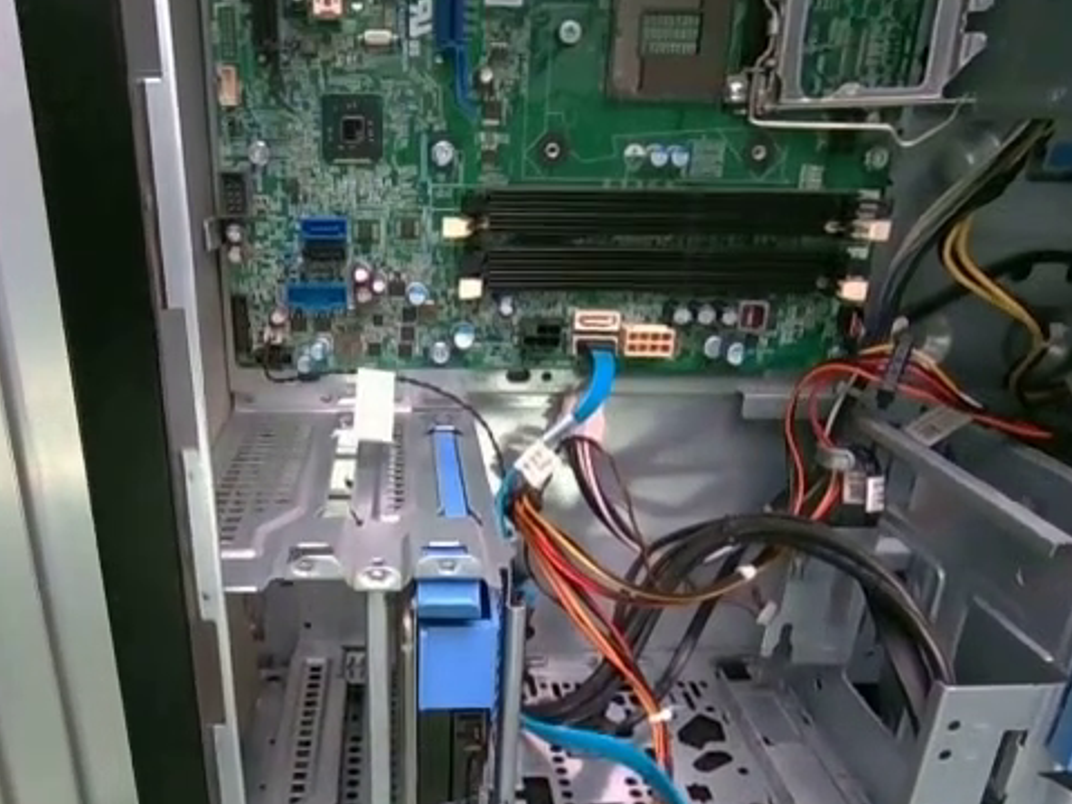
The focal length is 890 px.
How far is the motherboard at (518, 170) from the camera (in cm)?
32.3
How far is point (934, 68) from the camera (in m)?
0.286
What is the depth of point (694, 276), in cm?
32.9
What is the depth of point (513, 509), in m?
0.354
